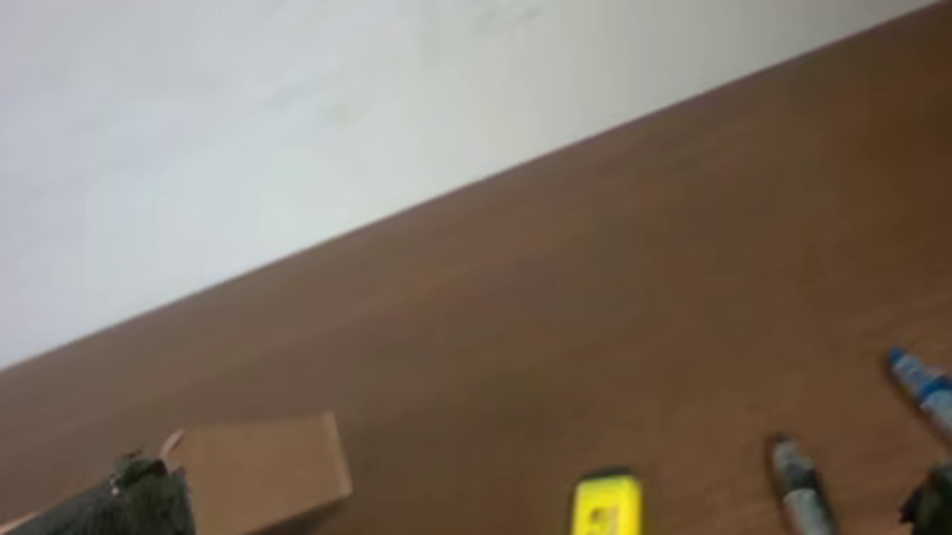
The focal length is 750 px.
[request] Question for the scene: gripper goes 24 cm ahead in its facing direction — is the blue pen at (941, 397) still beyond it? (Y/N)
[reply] N
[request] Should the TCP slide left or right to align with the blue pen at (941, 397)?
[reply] Right for the blue pen at (941, 397).
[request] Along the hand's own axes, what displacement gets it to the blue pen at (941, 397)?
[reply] Go 15.0 cm to the right, 10.8 cm down and 16.1 cm forward.
